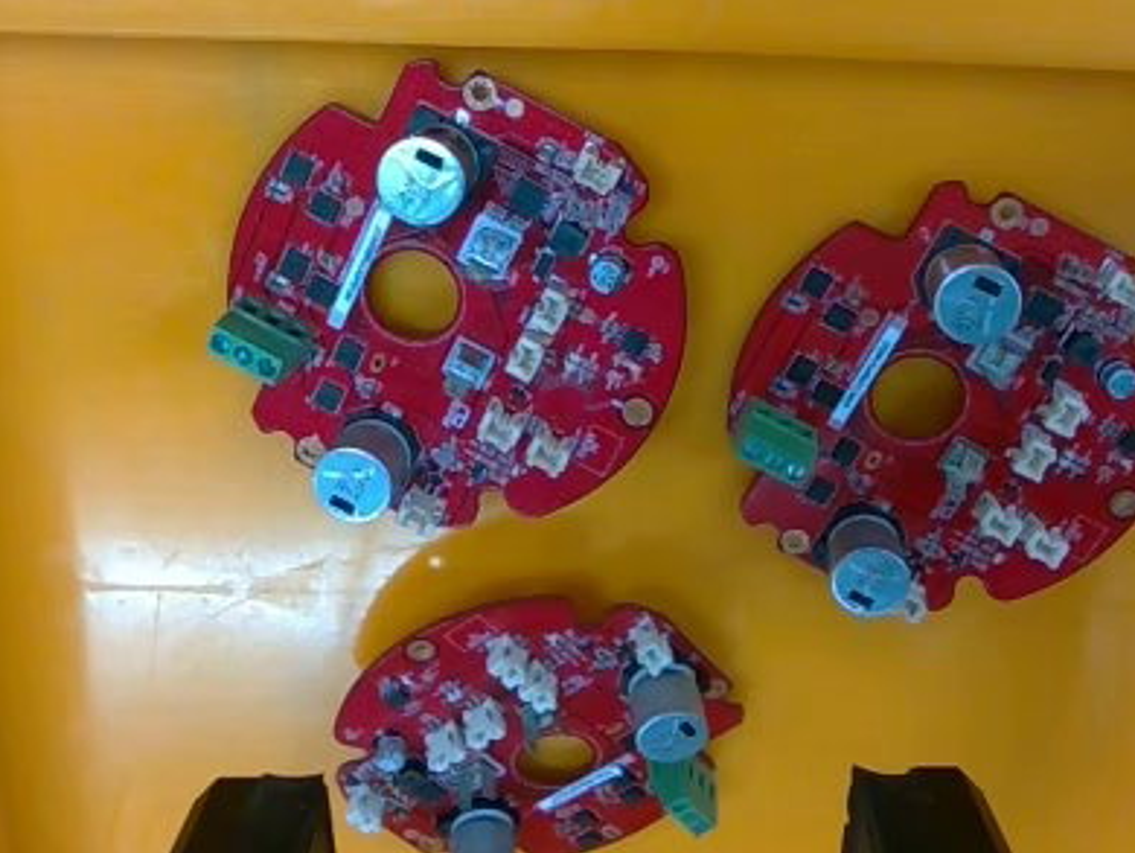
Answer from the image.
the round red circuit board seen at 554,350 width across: 9.0 centimetres
